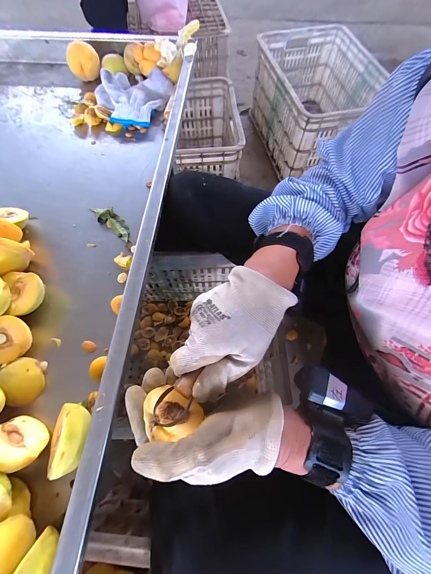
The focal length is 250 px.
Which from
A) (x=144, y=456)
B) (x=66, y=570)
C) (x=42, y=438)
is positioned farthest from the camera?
(x=42, y=438)

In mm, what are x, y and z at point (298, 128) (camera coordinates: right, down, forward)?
(276, -530, 827)

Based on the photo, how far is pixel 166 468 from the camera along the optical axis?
0.18m

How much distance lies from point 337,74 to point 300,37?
21.0cm

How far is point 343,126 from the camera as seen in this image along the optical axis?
2.625 ft

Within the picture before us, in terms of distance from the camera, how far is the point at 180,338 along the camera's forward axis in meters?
0.72

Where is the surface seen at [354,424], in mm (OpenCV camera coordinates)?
(133, 132, 238)

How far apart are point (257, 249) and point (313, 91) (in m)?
1.38

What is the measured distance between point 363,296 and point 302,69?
133.5 centimetres

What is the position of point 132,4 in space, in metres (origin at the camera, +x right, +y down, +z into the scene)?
(-0.349, -1.195, 1.046)

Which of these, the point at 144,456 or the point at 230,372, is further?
the point at 230,372

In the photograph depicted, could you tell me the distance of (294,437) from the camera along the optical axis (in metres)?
0.21

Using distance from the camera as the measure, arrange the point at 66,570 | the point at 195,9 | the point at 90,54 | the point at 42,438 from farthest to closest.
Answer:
the point at 195,9, the point at 90,54, the point at 42,438, the point at 66,570

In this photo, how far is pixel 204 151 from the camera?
2.280ft

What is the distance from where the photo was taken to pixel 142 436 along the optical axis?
0.720ft

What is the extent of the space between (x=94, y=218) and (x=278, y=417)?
40.6cm

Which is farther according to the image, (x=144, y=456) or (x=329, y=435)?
(x=329, y=435)

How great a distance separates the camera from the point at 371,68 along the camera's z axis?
882 millimetres

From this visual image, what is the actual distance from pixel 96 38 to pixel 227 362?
823 mm

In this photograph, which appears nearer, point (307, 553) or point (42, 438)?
point (307, 553)

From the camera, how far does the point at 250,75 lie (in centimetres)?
140.8

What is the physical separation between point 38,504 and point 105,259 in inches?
12.07

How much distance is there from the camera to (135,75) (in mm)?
597
